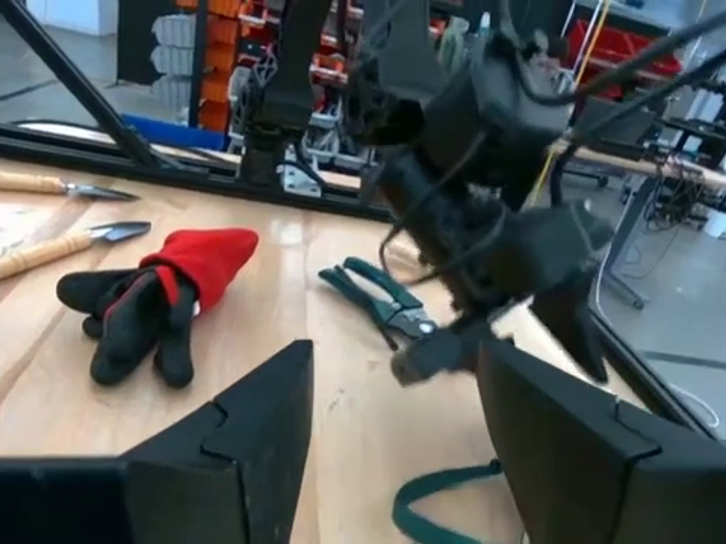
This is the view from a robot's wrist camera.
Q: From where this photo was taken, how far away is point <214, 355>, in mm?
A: 362 mm.
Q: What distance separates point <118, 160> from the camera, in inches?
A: 23.8 in.
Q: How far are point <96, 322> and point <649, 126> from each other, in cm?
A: 268.6 cm.
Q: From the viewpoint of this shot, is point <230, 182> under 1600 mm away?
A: Yes.
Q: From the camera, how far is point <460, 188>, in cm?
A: 30.6 cm.
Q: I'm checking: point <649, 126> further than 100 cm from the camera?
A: Yes.
